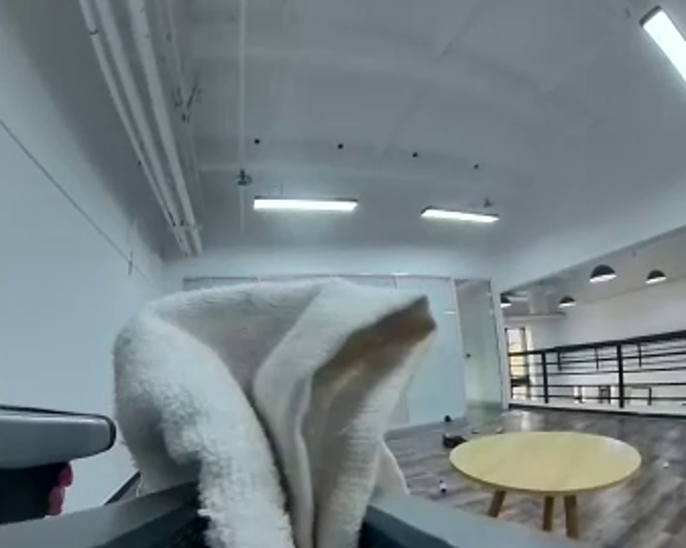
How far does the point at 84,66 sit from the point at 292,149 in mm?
2471

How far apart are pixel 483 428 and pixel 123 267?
4.699 m

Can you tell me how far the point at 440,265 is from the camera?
526.8 centimetres

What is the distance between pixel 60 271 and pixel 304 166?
2.971 meters

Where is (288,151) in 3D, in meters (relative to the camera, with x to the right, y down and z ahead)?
(-0.632, -1.524, 3.733)

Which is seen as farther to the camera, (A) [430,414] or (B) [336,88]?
(A) [430,414]

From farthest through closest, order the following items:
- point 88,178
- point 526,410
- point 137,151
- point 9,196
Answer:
point 526,410, point 137,151, point 88,178, point 9,196

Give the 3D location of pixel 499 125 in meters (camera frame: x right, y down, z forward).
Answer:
(1.971, -1.859, 3.698)

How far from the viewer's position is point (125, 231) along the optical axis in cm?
244.8

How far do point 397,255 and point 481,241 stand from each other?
1852 millimetres

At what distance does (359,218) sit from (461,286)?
2.505 meters

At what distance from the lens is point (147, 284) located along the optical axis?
3.026 meters

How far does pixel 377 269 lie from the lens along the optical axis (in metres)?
4.843

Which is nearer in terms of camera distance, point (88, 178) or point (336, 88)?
point (88, 178)

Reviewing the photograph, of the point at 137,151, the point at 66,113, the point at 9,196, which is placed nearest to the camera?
the point at 9,196

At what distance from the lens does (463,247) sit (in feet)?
18.213

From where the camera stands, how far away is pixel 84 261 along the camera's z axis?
5.439 ft

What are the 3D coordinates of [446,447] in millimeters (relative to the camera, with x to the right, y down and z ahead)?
(1256, 1900, 3172)

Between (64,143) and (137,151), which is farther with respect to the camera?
(137,151)

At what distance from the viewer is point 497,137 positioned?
3.914 m

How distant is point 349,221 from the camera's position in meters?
4.865

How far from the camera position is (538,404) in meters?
4.520

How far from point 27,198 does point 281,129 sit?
2.810 meters
